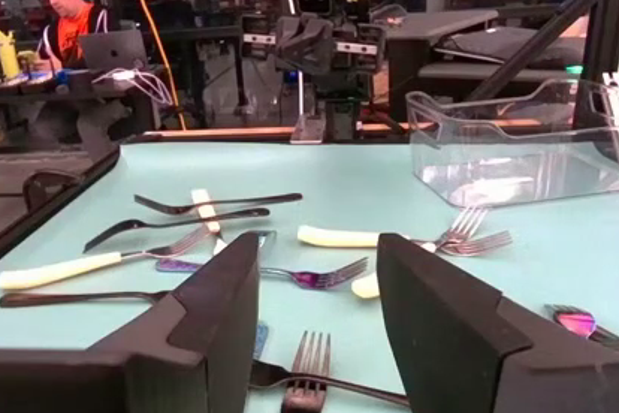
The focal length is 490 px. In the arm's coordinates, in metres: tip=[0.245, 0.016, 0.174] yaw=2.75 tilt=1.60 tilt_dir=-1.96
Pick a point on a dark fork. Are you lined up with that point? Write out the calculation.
Dark fork: pixel (256, 213)
Going straight down, the gripper lands: below the picture
Offset right in the picture ≈ -0.038 m
Offset up in the picture ≈ 0.405 m
Picture right, in the arm's axes = (cos(yaw), sin(yaw)) = (cos(2.75), sin(2.75)) = (-0.924, 0.382)
Picture up, in the arm's axes = (-sin(yaw), cos(yaw)) = (-0.382, -0.924)
Move = offset right · picture right + offset up · picture up = -0.038 · (-0.924, 0.382) + 0.405 · (-0.382, -0.924) = (-0.120, -0.389) m
New position = tip + move = (0.245, 0.016) + (-0.120, -0.389) = (0.125, -0.373) m
Length of the move = √((-0.120)² + (-0.389)²) = 0.407 m
Lined up (within 0.02 m)? 0.407 ≥ 0.02, so no
